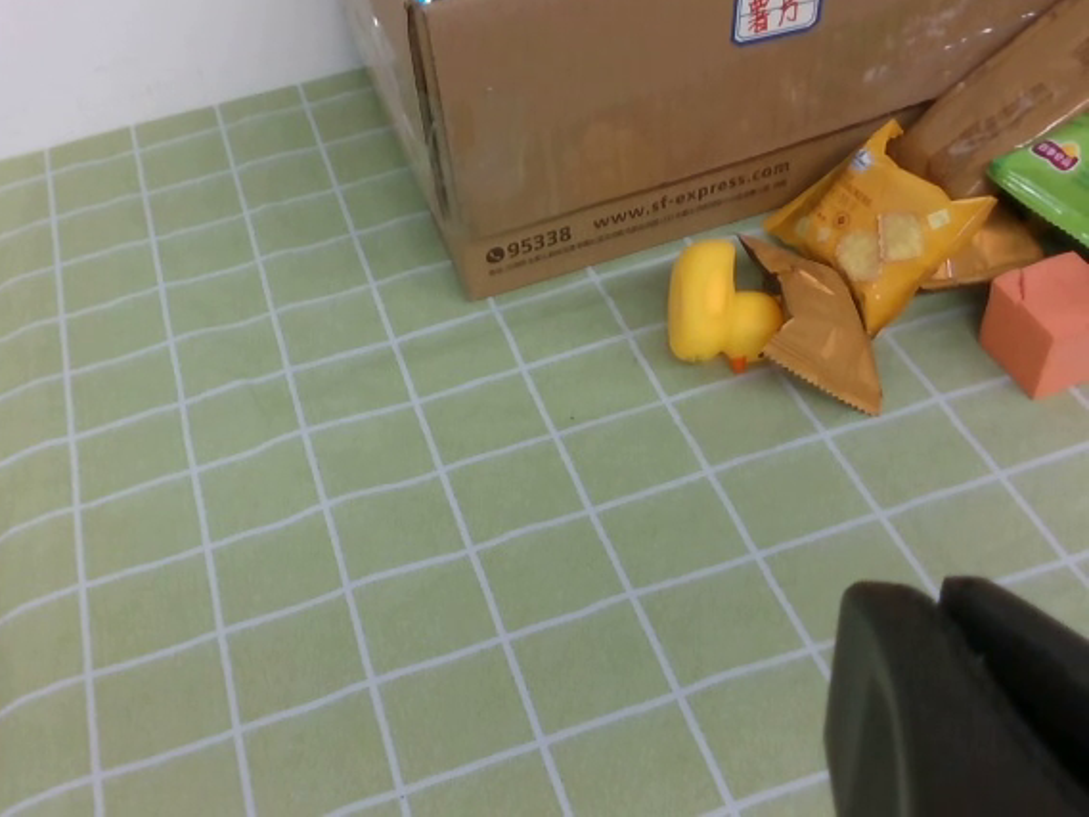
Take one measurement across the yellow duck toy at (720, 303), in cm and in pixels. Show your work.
Physical size ≈ 4.7 cm
Opposite edges: (669, 293), (784, 317)
Apparent size = √((784 − 669)² + (317 − 293)²) = 117 px
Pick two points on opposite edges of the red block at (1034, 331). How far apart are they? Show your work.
Physical size ≈ 5.2 cm
Opposite edges: (1034, 264), (1034, 397)
Apparent size = 397 − 264 = 133 px
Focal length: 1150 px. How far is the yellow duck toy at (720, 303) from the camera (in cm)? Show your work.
Distance = focal length × physical size ÷ apparent size = 1150 × 4.7 ÷ 117 = 46.2 cm
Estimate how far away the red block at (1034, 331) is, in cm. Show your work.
Distance = focal length × physical size ÷ apparent size = 1150 × 5.2 ÷ 133 = 45.0 cm
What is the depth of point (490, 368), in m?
0.500
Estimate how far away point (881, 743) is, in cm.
9.5
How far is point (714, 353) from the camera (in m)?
0.479
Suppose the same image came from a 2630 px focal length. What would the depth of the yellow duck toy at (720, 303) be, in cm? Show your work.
Distance = focal length × physical size ÷ apparent size = 2630 × 4.7 ÷ 117 = 105.6 cm
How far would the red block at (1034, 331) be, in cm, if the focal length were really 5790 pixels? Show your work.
Distance = focal length × physical size ÷ apparent size = 5790 × 5.2 ÷ 133 = 226.4 cm
